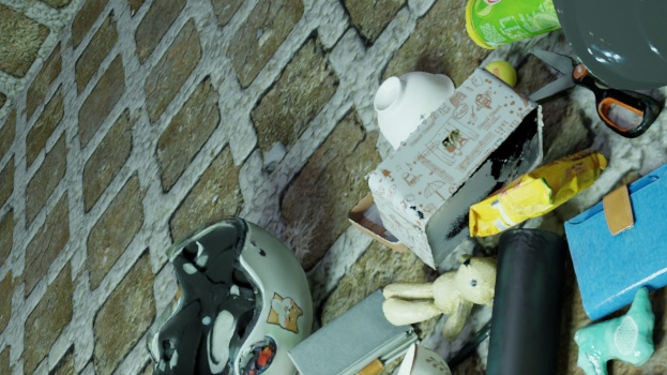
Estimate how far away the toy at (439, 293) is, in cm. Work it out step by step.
Edge pixels: (384, 315), (496, 276)
Physical size ≈ 12.5 cm
Size in the image = sqrt((496 - 384)^2 + (315 - 276)^2) = 119 px
Focal length ≈ 980 px
Distance from the camera = focal length * physical size / size in the image = 980 * 12.5 / 119 = 102.9 cm
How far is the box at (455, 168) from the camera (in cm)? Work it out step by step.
Edge pixels: (528, 99), (391, 244)
Physical size ≈ 21.3 cm
Size in the image = sqrt((528 - 391)^2 + (244 - 99)^2) = 199 px
Distance from the camera = focal length * physical size / size in the image = 980 * 21.3 / 199 = 104.9 cm
